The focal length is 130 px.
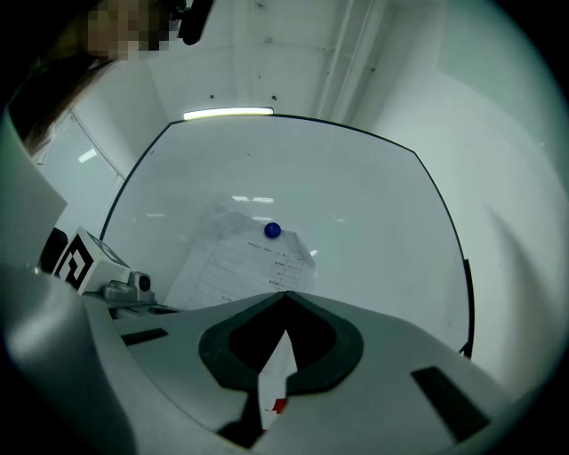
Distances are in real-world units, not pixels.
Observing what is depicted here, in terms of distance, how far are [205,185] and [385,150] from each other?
0.640m

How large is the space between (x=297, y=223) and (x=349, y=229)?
110mm

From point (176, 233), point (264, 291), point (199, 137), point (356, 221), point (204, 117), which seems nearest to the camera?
point (264, 291)

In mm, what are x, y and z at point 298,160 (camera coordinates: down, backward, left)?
(-175, -330, -32)

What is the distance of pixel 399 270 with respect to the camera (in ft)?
0.764

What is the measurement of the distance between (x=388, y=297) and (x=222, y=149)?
0.533 meters

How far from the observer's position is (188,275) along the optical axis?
0.616 ft

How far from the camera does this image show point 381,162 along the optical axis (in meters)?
0.384

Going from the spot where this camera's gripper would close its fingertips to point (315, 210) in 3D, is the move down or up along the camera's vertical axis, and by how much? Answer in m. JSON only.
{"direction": "up", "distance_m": 0.087}

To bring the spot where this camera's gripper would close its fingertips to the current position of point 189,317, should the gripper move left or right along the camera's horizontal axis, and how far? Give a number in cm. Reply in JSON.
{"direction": "left", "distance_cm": 3.9}

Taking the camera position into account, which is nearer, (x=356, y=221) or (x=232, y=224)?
(x=232, y=224)

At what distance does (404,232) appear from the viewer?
0.274m

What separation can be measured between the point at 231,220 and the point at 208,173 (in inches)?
6.00

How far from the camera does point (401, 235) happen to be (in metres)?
0.269

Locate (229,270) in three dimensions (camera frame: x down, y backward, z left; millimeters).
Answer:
(71, -202, 91)

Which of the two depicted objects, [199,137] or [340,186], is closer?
[340,186]

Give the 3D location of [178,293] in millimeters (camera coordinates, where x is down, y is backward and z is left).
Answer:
(110, -172, 177)

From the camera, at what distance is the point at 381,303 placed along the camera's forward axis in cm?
20.3

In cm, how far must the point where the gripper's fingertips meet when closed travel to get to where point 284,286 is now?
10.4

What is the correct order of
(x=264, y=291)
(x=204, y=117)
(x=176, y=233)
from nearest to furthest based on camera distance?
(x=264, y=291) → (x=176, y=233) → (x=204, y=117)

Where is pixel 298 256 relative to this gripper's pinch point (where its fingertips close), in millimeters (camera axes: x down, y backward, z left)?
(-3, -118, -28)

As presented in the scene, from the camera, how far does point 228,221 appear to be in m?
0.241

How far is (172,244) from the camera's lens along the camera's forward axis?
0.212 metres

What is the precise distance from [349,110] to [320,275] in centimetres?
261.8

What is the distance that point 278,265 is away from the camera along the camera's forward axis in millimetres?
216

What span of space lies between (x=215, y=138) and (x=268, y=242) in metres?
0.379
